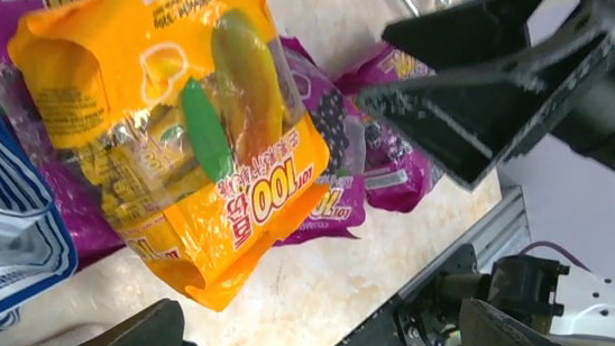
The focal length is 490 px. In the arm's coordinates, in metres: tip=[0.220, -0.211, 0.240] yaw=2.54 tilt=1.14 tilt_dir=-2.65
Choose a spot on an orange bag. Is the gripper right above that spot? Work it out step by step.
Orange bag: at (175, 129)
Spot straight below the gripper: (65, 287)
Error right in the image ≈ 0.013 m
Error up in the image ≈ 0.082 m
Image right, in the arm's axes = (cos(yaw), sin(yaw)) = (cos(2.54), sin(2.54)) = (-0.824, 0.566)
Image up, in the arm's axes = (-sin(yaw), cos(yaw)) = (-0.566, -0.824)
Move = error right * image right + error up * image up = 0.013 * (-0.824, 0.566) + 0.082 * (-0.566, -0.824) = (-0.057, -0.060) m
New position = tip + move = (0.220, -0.211) + (-0.057, -0.060) = (0.163, -0.271) m
Distance to move = sqrt((-0.057)^2 + (-0.060)^2) = 0.083 m
Lined up (within 0.02 m)? 0.083 >= 0.02, so no
